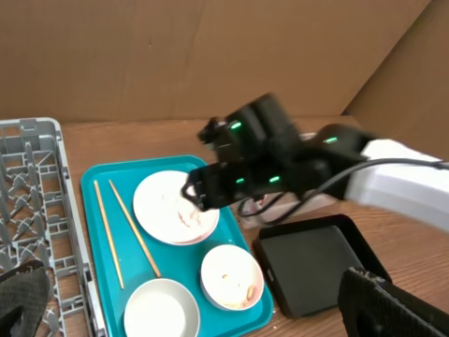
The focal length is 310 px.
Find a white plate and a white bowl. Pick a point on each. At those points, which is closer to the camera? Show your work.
White plate: pixel (178, 225), depth ≈ 63.2 cm
White bowl: pixel (161, 308), depth ≈ 51.6 cm
Comparison: 51.6 < 63.2
Closer to the camera: white bowl
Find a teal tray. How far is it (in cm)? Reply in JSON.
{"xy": [178, 260], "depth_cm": 59.0}
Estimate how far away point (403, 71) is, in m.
0.95
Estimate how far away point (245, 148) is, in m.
0.39
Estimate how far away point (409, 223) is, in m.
0.84
